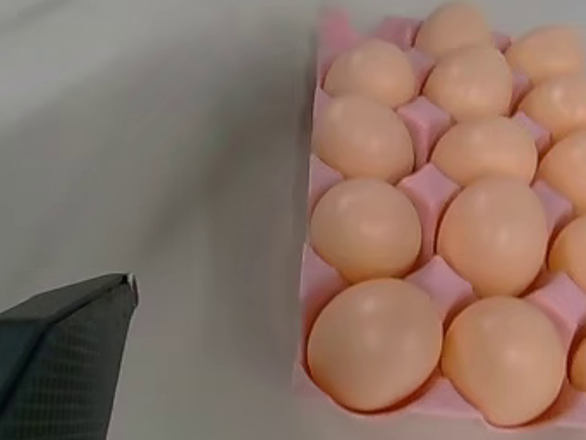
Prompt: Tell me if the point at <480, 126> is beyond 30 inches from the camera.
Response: nope

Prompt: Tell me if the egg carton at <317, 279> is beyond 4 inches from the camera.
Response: yep

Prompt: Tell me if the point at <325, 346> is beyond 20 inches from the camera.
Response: nope

